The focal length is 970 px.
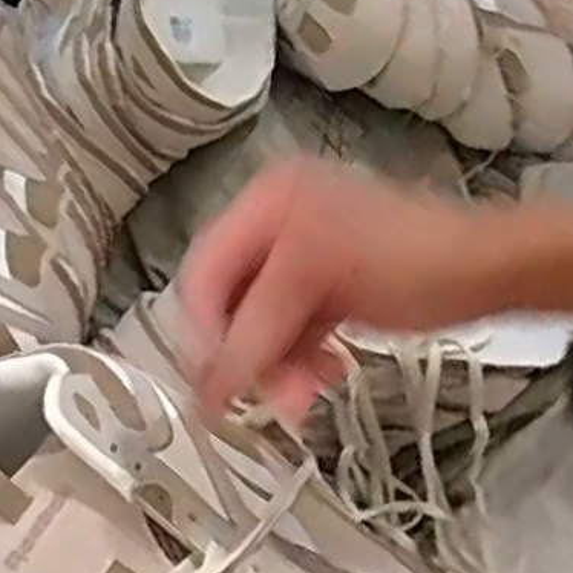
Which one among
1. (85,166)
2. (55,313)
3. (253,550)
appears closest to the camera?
(253,550)

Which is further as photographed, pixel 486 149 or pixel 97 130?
pixel 486 149

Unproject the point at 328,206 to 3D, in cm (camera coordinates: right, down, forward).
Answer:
(1.3, -2.6, 30.7)

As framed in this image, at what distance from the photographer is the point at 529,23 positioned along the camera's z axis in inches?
30.25

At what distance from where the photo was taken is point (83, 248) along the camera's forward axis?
65.9 cm

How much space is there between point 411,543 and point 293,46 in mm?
396

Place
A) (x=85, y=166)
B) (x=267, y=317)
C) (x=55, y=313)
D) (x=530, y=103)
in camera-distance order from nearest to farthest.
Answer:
(x=267, y=317) → (x=55, y=313) → (x=85, y=166) → (x=530, y=103)

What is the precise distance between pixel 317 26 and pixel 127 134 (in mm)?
171

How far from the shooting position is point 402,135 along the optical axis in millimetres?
803

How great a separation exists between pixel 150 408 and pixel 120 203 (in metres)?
0.362

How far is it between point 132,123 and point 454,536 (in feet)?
1.258

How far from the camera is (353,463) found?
684mm

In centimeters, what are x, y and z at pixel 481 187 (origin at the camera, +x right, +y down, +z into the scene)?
(15.7, -8.1, 79.4)

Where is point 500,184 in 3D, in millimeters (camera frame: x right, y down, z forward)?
(172, -83, 795)

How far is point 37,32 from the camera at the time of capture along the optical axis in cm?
84.4

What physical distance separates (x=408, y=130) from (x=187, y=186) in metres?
0.189

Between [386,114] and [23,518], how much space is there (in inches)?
21.18

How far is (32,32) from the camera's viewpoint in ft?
2.758

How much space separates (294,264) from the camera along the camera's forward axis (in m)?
0.310

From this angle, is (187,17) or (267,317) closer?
(267,317)

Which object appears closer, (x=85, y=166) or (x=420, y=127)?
(x=85, y=166)

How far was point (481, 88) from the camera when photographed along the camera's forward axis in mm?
748

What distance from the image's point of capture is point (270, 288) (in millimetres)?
313
